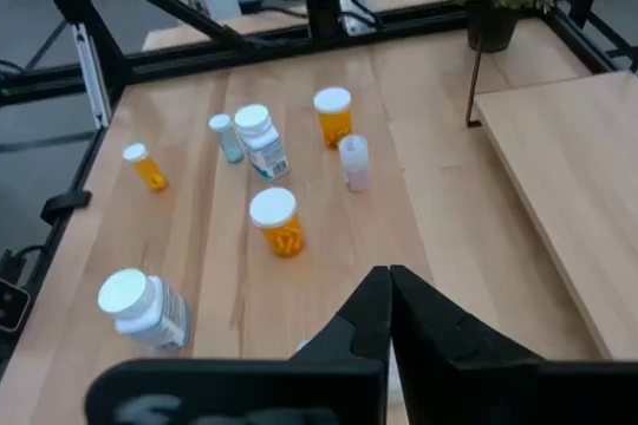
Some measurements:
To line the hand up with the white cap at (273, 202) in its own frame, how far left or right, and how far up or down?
Left: 3.4 inches, then down: 2.5 inches

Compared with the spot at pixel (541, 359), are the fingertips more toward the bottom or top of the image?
Top

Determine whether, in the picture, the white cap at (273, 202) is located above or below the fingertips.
Above

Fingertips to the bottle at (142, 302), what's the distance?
Approximately 10.6 inches

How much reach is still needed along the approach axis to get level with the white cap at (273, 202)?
Approximately 10.0 inches

